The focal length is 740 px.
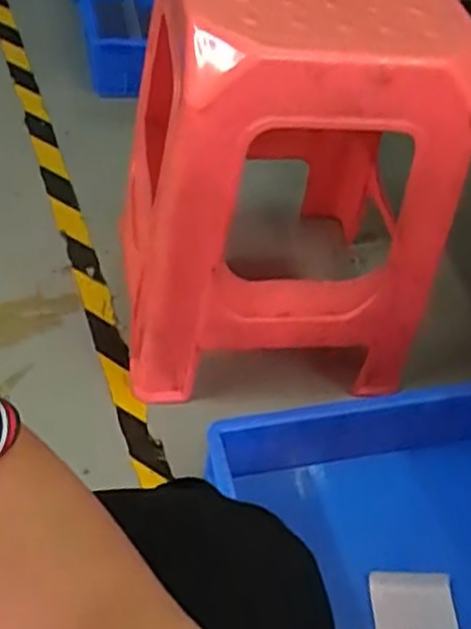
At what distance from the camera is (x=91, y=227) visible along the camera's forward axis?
107.4cm

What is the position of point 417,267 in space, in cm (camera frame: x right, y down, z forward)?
(20.2, -5.2, 81.7)

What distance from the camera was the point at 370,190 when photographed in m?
1.112

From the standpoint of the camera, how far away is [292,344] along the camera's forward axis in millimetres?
862

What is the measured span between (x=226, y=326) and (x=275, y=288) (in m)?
0.070

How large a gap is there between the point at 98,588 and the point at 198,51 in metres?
0.522

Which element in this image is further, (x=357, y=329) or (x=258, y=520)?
(x=357, y=329)

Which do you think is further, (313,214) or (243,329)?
(313,214)

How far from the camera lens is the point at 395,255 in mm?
797

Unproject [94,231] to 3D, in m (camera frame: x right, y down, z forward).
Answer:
(-0.205, -0.121, 1.071)

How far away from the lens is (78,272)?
1.007 m

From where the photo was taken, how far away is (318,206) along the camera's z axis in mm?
1164

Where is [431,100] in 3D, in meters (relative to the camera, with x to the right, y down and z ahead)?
(0.182, -0.199, 0.685)

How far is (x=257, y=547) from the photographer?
381 mm

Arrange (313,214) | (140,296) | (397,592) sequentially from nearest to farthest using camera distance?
(397,592) → (140,296) → (313,214)

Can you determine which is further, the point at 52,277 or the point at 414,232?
the point at 52,277

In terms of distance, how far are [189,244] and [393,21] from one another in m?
0.301

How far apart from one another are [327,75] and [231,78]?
84 mm

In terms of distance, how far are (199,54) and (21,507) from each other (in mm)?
493

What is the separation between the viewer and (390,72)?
0.660 m

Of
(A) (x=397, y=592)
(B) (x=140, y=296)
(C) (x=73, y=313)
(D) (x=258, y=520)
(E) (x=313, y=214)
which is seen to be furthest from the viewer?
(E) (x=313, y=214)

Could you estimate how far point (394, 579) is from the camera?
785 millimetres

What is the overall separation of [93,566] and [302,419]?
0.541m
